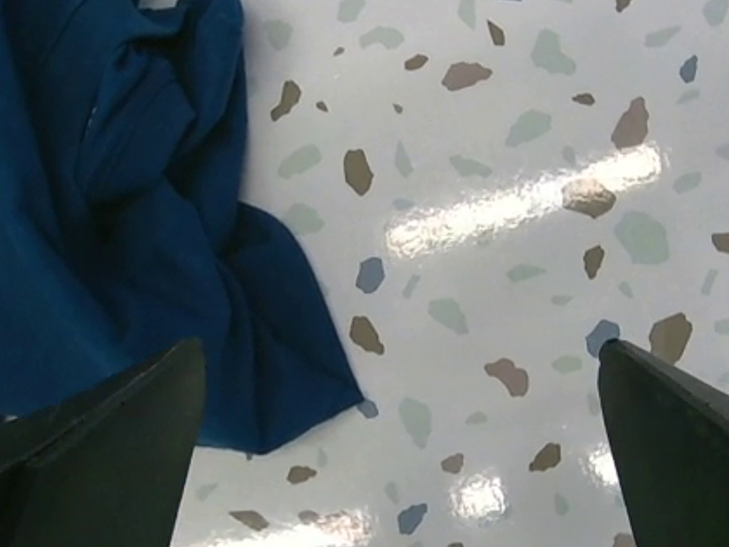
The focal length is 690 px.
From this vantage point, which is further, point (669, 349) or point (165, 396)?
point (669, 349)

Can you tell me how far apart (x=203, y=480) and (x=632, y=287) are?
7.99 inches

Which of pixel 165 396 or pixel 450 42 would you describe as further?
pixel 450 42

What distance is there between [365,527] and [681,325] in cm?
15.4

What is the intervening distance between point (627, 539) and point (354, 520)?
11.2 cm

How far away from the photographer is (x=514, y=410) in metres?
0.277

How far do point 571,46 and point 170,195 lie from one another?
17.4cm

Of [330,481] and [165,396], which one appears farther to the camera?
[330,481]

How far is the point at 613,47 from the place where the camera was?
0.900ft

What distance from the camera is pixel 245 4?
316mm

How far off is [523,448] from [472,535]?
0.137 ft

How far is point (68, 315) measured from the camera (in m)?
0.233

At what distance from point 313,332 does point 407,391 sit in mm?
47

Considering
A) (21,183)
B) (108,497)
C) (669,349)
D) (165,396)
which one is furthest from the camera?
(669,349)

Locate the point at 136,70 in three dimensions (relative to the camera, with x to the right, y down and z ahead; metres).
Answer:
(-0.087, -0.077, 0.264)

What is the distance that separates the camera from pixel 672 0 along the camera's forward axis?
270mm

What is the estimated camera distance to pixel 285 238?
30.2 centimetres

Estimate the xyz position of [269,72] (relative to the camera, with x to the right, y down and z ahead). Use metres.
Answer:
(-0.042, -0.091, 0.311)

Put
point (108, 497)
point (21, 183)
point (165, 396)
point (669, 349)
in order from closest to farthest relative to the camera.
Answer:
point (108, 497) → point (165, 396) → point (21, 183) → point (669, 349)

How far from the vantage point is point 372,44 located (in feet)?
0.983

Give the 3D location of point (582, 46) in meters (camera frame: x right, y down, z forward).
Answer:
(0.090, -0.094, 0.278)

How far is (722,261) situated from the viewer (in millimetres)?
260

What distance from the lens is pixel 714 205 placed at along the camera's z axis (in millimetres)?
262
